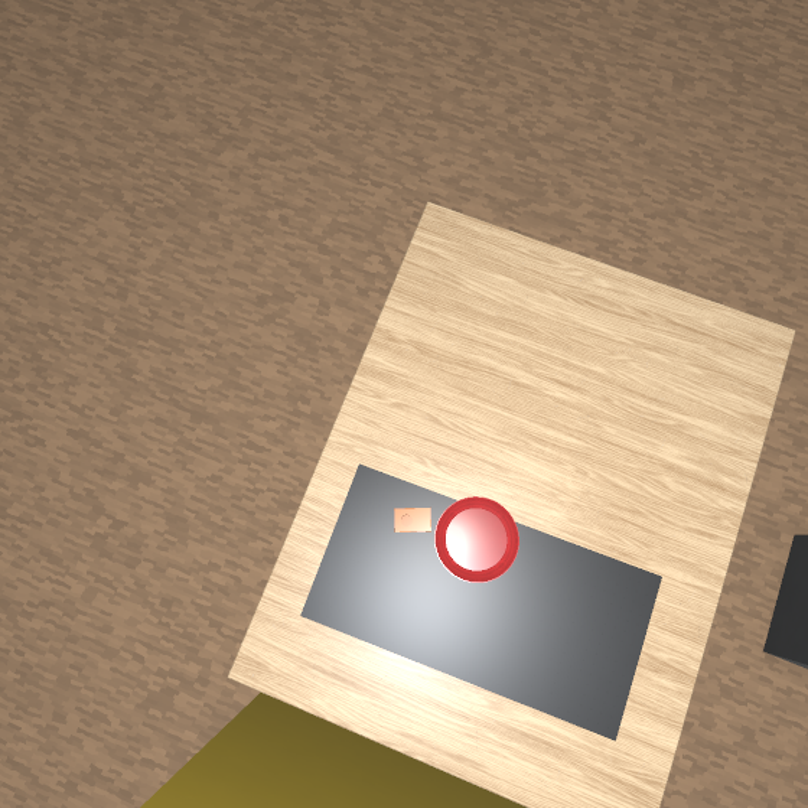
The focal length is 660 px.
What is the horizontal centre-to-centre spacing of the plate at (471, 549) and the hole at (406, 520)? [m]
0.123
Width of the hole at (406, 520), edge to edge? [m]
0.020
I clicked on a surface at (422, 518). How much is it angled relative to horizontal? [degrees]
0
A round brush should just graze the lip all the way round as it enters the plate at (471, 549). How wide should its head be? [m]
0.141
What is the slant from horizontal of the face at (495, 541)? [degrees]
0
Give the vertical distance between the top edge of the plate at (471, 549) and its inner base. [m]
0.009
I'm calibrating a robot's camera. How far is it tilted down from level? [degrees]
78
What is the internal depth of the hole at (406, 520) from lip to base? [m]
0.014
